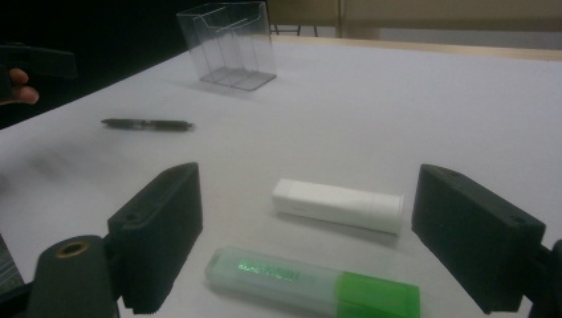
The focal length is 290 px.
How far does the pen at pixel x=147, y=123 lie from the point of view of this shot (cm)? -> 36.5 centimeters
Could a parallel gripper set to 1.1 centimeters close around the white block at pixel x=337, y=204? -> no
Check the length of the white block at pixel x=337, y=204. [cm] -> 8.8 centimeters
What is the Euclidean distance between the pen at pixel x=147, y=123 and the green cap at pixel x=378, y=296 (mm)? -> 330 millimeters
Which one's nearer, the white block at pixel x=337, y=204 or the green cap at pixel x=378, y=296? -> the green cap
